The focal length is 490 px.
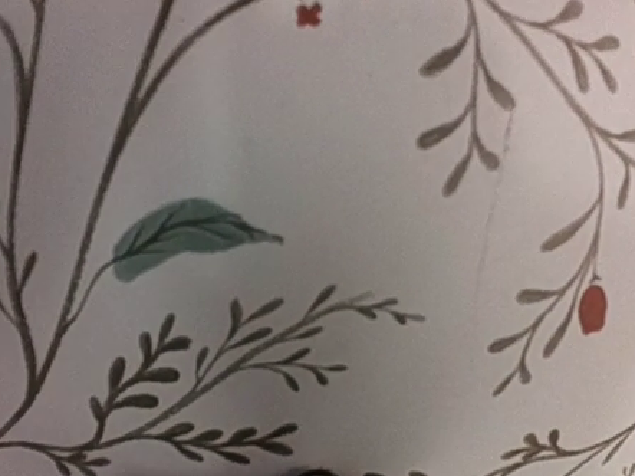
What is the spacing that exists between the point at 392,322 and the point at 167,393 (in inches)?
1.63

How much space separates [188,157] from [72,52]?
0.025 meters

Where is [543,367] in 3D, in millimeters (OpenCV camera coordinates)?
(44, 25, 86)

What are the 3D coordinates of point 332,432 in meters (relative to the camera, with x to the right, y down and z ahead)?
(0.003, 0.036, 0.086)

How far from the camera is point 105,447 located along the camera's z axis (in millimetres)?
84

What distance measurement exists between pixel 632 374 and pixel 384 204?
0.229 feet

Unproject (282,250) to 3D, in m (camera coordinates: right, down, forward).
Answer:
(-0.005, 0.002, 0.075)

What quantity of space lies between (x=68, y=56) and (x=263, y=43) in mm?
30

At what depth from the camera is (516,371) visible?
0.281ft

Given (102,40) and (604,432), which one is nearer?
(102,40)

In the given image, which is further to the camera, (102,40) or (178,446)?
(178,446)

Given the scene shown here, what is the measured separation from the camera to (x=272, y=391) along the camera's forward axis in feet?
0.271

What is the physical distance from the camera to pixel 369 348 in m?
0.081

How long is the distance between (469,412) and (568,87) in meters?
0.062

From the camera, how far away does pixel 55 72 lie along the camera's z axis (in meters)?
0.065

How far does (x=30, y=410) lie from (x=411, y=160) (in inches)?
3.30

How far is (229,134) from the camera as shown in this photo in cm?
7.0

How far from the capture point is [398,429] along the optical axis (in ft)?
0.286

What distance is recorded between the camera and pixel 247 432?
0.085m

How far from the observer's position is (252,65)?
0.067 m

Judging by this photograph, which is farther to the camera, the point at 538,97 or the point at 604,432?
the point at 604,432
